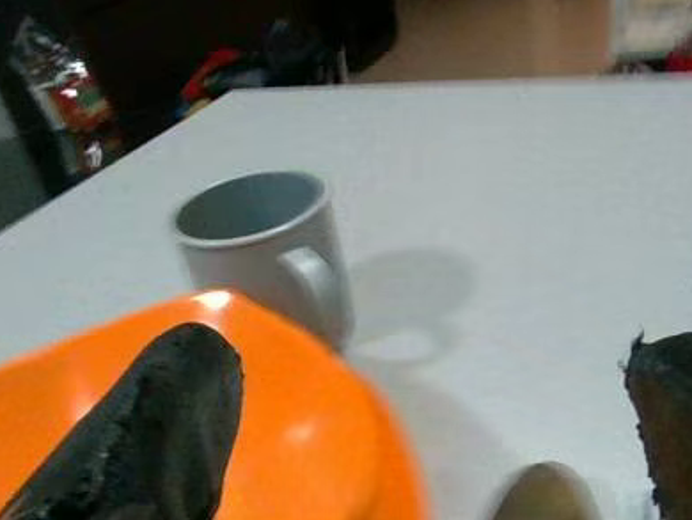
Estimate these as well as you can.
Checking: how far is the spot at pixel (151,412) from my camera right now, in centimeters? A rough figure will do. 7 cm
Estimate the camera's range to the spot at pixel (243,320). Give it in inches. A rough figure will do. 12 in
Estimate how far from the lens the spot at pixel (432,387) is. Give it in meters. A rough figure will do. 0.36 m
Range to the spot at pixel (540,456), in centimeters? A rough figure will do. 30 cm
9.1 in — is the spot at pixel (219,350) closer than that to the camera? yep
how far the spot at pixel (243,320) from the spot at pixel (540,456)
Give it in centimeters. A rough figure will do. 14 cm
